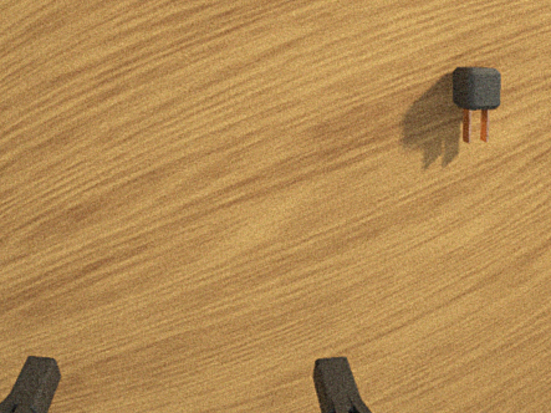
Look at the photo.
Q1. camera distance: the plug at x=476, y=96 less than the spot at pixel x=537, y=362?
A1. yes

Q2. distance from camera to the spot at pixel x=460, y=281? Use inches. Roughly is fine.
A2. The spot at pixel x=460, y=281 lies at roughly 10 in from the camera.

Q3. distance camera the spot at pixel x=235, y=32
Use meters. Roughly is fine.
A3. The spot at pixel x=235, y=32 lies at roughly 0.19 m from the camera.

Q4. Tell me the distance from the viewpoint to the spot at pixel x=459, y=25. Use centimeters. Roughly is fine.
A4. Looking through the camera, the spot at pixel x=459, y=25 is about 21 cm away.

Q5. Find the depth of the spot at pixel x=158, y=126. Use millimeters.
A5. The range from the camera to the spot at pixel x=158, y=126 is 200 mm.

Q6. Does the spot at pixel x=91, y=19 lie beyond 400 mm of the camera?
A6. no

